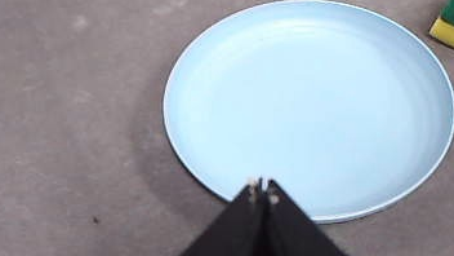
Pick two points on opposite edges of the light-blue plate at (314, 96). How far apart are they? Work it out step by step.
True size ≈ 19.9 cm
Edges: (170, 74), (449, 141)
Size in pixels = √((449 - 170)² + (141 - 74)²) = 287 px
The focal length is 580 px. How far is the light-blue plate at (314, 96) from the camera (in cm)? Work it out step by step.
Distance from the camera = focal length · true size / size in pixels = 580 · 19.9 / 287 = 40.2 cm
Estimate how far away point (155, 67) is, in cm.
45.9
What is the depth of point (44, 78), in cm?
45.5
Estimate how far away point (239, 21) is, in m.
0.465
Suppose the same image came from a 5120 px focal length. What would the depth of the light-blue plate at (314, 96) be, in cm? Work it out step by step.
Distance from the camera = focal length · true size / size in pixels = 5120 · 19.9 / 287 = 355.0 cm
